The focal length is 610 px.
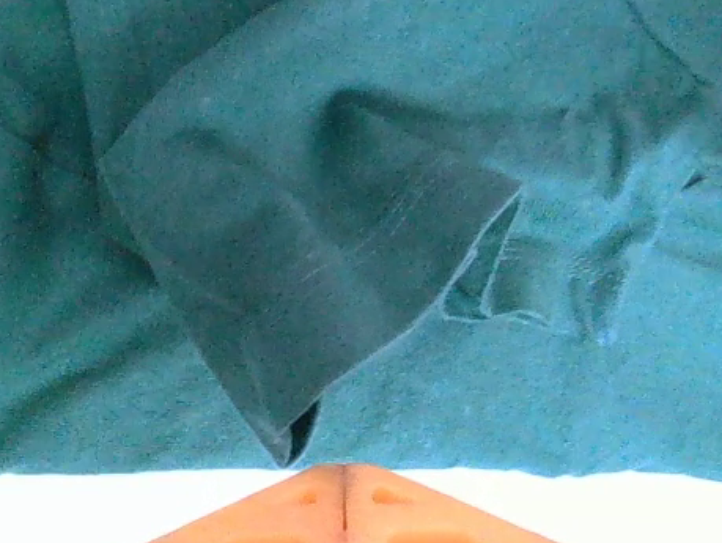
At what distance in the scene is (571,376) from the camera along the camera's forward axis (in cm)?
20.5

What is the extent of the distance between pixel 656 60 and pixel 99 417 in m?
0.207

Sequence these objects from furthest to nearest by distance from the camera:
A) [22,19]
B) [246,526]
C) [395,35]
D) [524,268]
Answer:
[524,268], [395,35], [22,19], [246,526]

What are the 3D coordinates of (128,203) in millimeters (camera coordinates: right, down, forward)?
(-53, -15, 136)

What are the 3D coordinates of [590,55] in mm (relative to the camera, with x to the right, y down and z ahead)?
(73, -69, 198)

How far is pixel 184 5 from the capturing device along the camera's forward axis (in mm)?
146

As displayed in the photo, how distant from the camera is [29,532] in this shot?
5.96 inches

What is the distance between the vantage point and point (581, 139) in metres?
0.190

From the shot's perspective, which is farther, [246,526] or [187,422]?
[187,422]

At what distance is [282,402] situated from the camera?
0.379 feet

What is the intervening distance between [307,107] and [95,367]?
8.3 cm

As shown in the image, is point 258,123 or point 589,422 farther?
point 589,422

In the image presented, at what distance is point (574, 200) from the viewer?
185 mm

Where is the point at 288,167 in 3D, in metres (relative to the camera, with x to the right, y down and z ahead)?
(-0.018, -0.025, 0.147)

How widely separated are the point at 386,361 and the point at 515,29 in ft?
0.345

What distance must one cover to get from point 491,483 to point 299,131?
0.132 meters

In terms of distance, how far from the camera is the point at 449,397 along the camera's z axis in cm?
18.4

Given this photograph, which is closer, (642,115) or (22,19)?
(22,19)

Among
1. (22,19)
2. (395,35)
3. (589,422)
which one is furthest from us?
(589,422)

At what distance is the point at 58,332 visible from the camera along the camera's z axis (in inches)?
5.66

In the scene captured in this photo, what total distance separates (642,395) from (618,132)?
93 mm

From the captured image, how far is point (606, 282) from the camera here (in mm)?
207

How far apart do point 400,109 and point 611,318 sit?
0.105 meters
